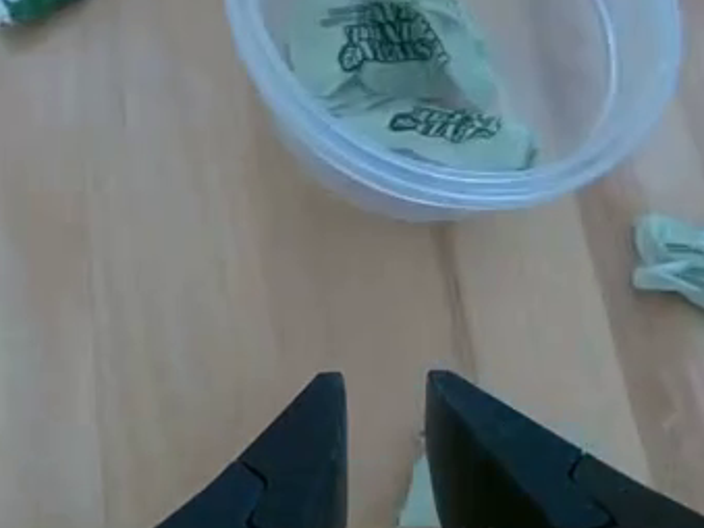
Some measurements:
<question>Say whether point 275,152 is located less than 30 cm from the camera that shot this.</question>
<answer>yes</answer>
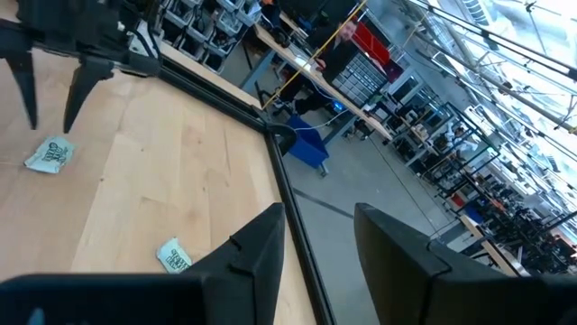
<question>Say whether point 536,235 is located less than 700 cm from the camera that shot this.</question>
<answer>yes</answer>
